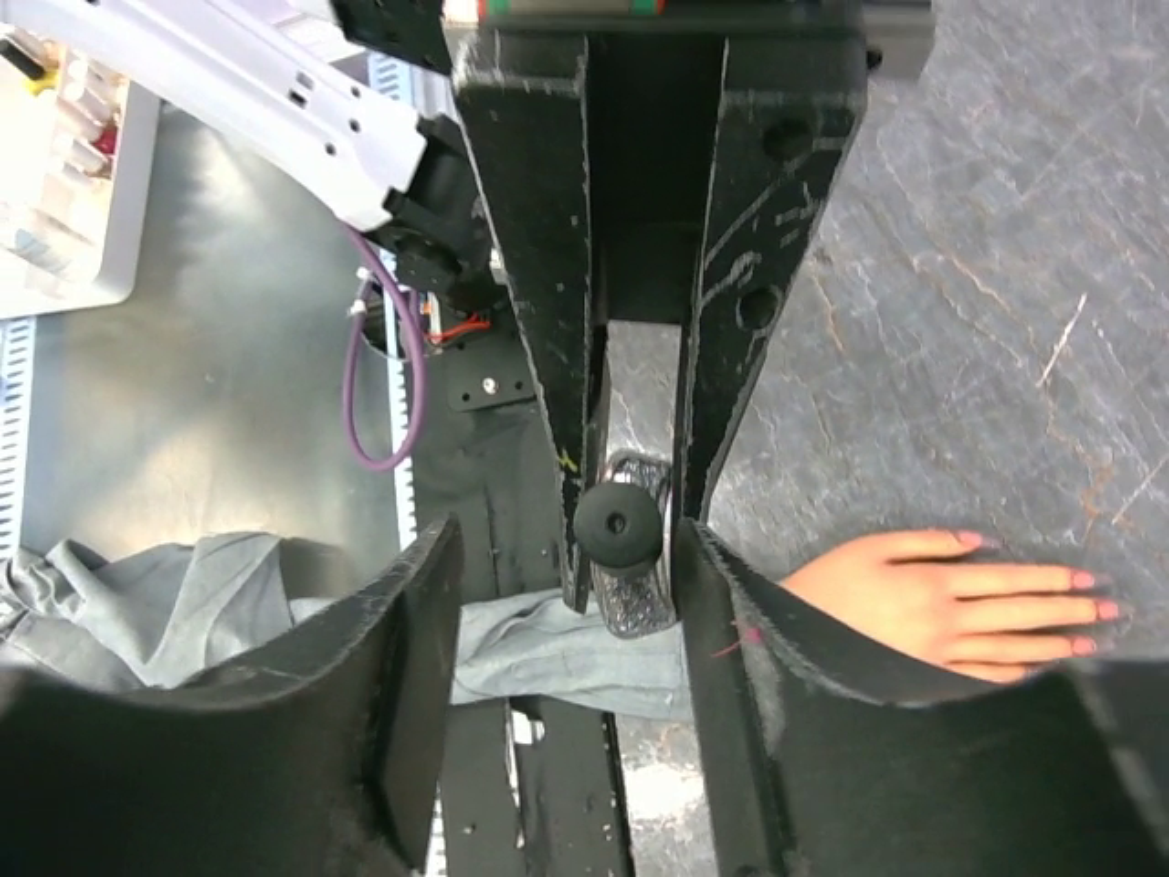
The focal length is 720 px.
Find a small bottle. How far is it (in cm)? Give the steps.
Pixel: (39, 238)
Endpoints: (35, 263), (57, 220)
Size in the image = sqrt((57 - 35)**2 + (263 - 220)**2) = 48 px
Actual size ~ 4.1 cm
Depth = focal length * actual size / size in the image = 720 * 4.1 / 48 = 61.5 cm
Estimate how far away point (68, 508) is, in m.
0.578
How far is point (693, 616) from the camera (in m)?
0.128
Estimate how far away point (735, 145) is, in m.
0.113
